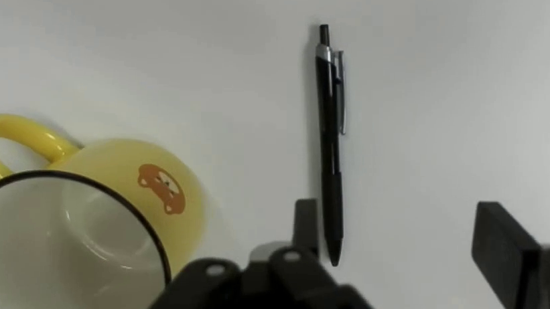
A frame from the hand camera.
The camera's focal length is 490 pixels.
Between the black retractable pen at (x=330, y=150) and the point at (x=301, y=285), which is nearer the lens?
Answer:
The point at (x=301, y=285)
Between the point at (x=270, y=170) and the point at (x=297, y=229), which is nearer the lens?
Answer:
The point at (x=297, y=229)
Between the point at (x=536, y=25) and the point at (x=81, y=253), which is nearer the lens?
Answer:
The point at (x=536, y=25)
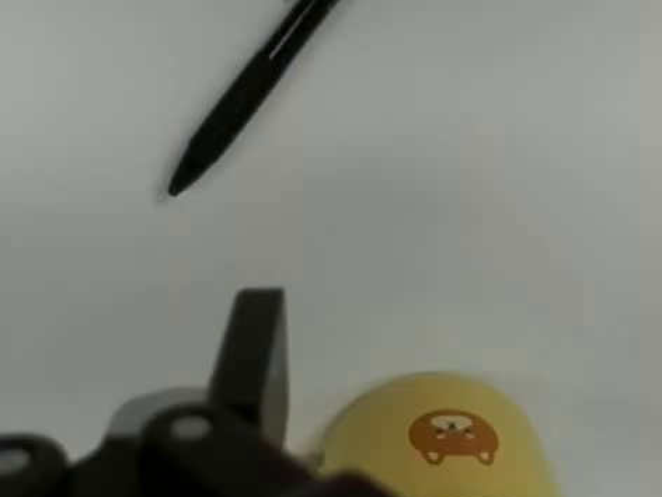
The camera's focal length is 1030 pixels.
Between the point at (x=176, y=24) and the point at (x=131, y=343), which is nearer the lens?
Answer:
The point at (x=176, y=24)
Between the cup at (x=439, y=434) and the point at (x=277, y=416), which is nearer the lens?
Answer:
The point at (x=277, y=416)
